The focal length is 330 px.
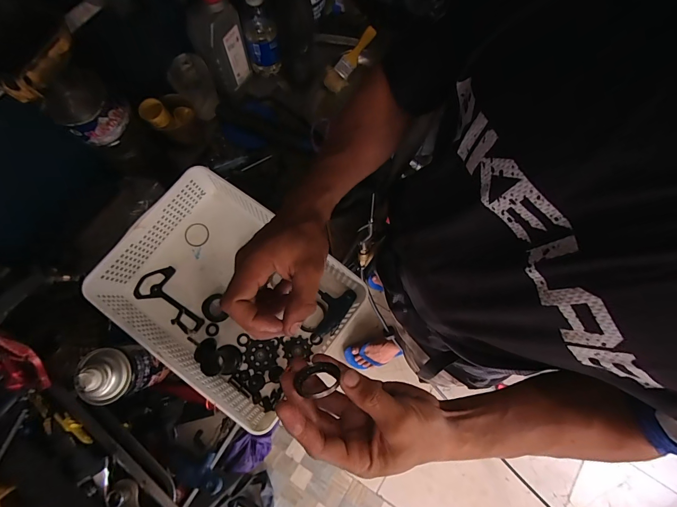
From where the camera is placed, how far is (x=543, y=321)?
26.1 cm

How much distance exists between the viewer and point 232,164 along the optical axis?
1.984 ft

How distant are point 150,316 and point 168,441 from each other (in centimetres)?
19.2

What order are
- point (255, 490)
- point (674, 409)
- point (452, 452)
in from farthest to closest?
1. point (255, 490)
2. point (452, 452)
3. point (674, 409)

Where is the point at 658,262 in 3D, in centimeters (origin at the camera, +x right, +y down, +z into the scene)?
(16.9, 0.5, 17.6)

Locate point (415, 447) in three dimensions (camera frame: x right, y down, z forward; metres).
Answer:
(0.063, 0.161, 0.275)

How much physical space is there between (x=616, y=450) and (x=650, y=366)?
0.178 metres

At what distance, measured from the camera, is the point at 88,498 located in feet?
1.297

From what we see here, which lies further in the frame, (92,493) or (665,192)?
(92,493)

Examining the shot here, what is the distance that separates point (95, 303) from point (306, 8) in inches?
21.96

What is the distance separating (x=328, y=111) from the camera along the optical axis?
0.670m

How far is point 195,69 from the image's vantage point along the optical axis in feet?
1.945

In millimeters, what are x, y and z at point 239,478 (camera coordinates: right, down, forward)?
(-342, 777, 1151)

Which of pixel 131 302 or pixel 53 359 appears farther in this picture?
pixel 131 302

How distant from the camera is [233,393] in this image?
1.602 ft

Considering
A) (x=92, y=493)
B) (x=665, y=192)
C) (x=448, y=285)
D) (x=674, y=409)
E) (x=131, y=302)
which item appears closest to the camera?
(x=665, y=192)

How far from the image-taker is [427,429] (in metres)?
0.281

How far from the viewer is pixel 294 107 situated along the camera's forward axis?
67.2 centimetres

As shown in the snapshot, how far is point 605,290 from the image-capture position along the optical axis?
0.671 feet

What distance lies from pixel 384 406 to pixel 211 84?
615 mm

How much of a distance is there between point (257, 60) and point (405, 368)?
46.33 inches

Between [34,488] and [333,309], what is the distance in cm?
42.8

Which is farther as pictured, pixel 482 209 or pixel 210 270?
pixel 210 270
